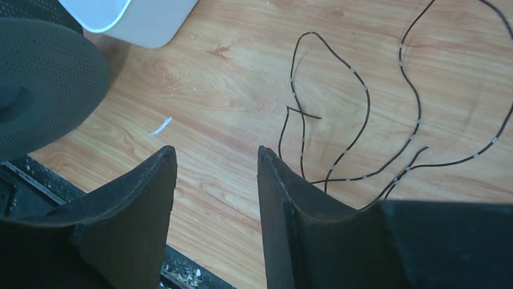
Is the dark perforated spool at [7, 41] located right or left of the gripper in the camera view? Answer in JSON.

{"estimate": "left"}

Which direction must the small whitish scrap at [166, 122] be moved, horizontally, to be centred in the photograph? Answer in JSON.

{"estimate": "right"}

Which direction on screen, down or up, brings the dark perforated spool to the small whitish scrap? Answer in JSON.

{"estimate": "down"}

